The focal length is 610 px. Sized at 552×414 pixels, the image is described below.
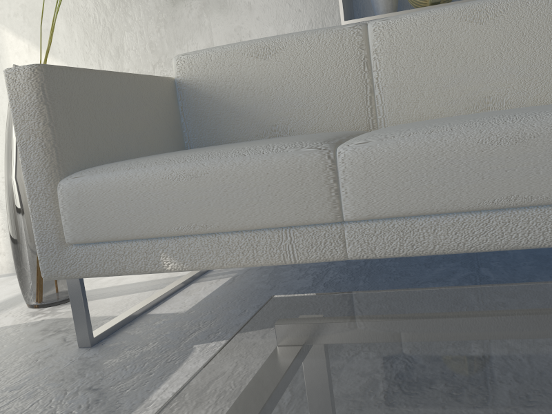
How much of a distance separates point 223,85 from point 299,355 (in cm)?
127

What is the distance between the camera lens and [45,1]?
83.2 inches

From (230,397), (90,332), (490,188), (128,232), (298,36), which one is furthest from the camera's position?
(298,36)

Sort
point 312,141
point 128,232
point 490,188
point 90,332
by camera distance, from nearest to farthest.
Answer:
point 490,188, point 312,141, point 128,232, point 90,332

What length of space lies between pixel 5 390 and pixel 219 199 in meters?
0.52

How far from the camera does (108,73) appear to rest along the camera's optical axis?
145cm

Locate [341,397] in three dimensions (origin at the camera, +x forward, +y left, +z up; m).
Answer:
(0.47, -0.05, -0.15)

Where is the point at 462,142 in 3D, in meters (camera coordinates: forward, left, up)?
(0.99, -0.30, 0.11)

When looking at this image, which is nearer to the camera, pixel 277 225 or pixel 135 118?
pixel 277 225

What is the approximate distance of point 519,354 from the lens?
50cm

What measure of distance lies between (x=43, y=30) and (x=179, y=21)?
20.1 inches

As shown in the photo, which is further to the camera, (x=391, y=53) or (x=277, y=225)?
(x=391, y=53)

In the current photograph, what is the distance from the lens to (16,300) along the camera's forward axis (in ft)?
6.05

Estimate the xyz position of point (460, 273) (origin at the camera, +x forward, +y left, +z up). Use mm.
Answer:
(1479, -450, -162)

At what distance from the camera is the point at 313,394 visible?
0.48 meters

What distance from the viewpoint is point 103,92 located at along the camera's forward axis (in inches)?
55.8

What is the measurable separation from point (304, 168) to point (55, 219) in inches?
21.2

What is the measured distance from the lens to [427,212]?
102 centimetres

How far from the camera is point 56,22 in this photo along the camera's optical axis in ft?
6.94

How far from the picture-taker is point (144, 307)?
1.51 metres

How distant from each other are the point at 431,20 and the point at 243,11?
0.64 meters

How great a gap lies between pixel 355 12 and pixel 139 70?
29.3 inches
